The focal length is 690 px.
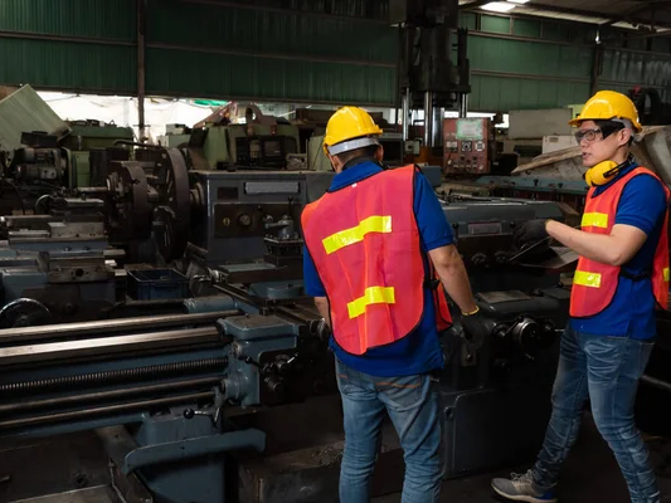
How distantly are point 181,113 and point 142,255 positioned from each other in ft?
18.1

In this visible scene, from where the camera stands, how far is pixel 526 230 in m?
1.96

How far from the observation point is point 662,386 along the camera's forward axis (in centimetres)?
213

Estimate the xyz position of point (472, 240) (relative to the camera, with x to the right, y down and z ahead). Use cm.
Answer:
(39, -3, 196)

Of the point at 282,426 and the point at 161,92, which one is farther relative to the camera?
the point at 161,92

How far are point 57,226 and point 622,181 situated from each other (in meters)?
2.21

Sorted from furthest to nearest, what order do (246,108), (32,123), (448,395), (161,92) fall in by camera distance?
(161,92) → (246,108) → (32,123) → (448,395)

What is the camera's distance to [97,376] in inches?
60.6

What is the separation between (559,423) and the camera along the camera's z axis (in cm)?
174

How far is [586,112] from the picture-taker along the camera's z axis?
156cm

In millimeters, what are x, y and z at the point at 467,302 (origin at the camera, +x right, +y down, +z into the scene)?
(261, 101, 1365)

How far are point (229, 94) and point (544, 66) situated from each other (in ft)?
16.0

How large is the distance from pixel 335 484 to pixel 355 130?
96cm

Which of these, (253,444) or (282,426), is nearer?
(253,444)

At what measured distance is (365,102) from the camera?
897 centimetres

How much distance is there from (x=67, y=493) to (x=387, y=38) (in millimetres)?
8119

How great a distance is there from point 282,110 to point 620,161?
24.8 ft

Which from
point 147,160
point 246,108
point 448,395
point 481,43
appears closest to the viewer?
point 448,395

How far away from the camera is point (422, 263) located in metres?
1.31

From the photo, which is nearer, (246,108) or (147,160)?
(147,160)

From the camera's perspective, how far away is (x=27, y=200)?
3.84m

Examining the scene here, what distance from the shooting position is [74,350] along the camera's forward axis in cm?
149

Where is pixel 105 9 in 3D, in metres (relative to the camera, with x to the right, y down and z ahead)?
(-2.48, -2.61, 7.38)
